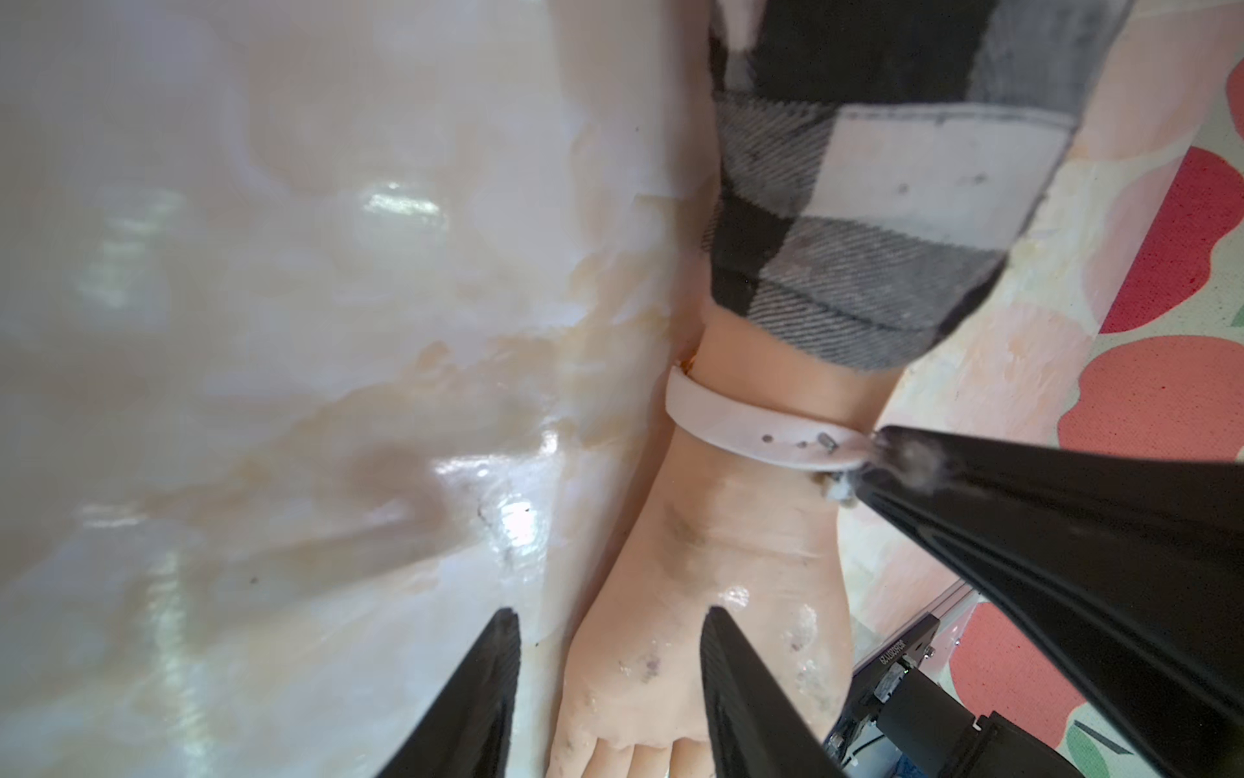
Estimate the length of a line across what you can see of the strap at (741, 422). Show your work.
Real size ~ 5.0 cm
Opposite edges: (666, 395), (859, 465)
Size in the image = sqrt((859 - 666)**2 + (465 - 395)**2) = 205 px
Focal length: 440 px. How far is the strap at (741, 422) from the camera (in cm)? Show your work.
Depth = focal length * real size / size in the image = 440 * 5.0 / 205 = 10.7 cm
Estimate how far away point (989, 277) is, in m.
0.08
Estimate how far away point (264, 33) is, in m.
0.06
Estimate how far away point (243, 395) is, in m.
0.07
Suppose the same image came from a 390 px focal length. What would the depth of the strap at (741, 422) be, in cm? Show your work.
Depth = focal length * real size / size in the image = 390 * 5.0 / 205 = 9.5 cm
